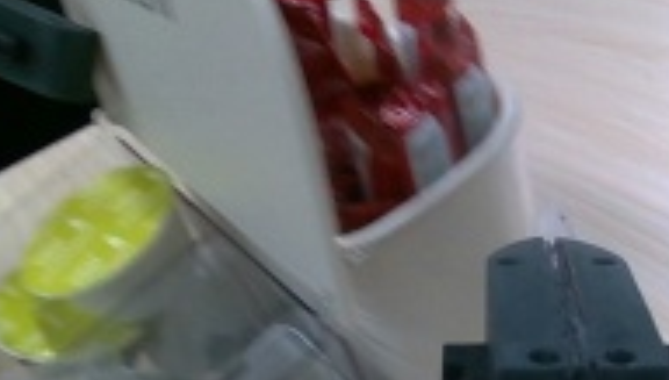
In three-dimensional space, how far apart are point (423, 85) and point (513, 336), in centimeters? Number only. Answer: 10.5
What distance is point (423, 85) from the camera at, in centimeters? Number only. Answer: 18.0
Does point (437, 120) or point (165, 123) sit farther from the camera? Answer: point (165, 123)
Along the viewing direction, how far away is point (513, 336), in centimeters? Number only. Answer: 8.3
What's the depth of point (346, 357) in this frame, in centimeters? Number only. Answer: 17.6
